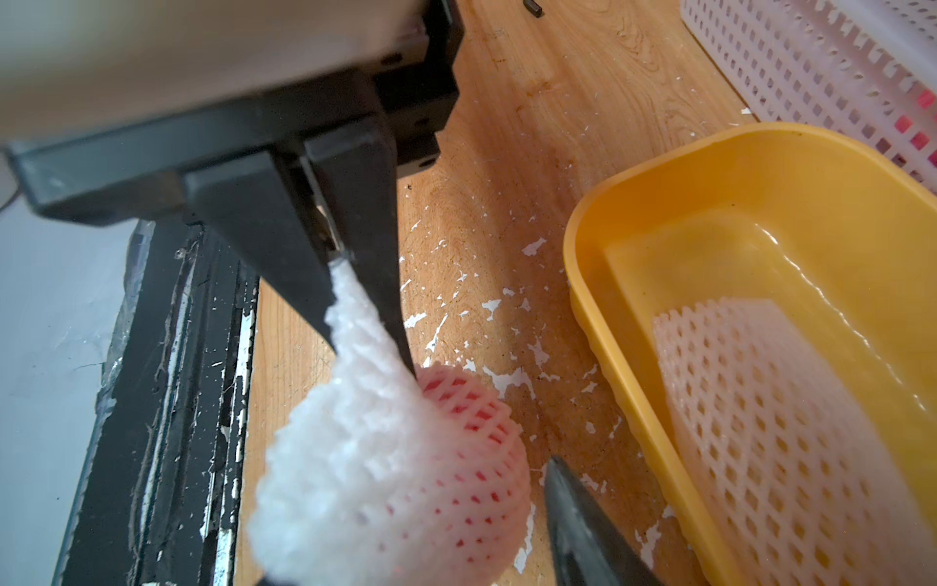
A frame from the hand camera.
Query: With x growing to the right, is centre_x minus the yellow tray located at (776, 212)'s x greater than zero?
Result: no
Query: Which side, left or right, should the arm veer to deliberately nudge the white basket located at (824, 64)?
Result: right
